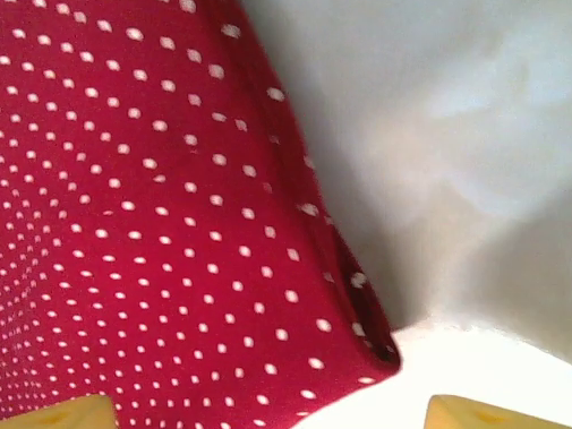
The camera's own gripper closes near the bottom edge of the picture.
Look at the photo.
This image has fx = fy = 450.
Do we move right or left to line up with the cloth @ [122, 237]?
left
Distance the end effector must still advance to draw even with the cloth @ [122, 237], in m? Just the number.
0.080
